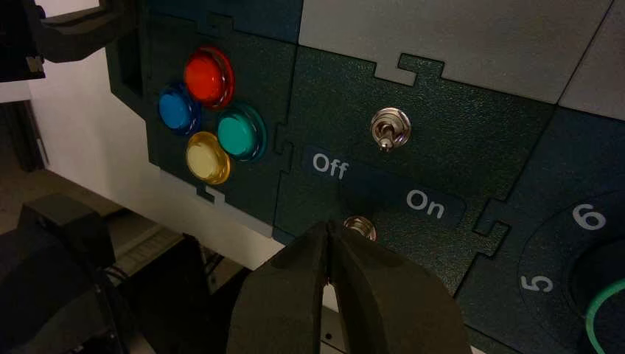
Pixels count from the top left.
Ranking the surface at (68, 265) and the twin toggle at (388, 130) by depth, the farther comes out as the surface at (68, 265).
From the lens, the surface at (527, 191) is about 12 centimeters away.
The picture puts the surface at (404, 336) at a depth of 7 centimeters.
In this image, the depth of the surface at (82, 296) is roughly 28 centimeters.
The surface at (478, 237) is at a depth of 13 centimeters.
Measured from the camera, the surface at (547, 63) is 10 centimeters away.
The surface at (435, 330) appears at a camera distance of 7 centimeters.
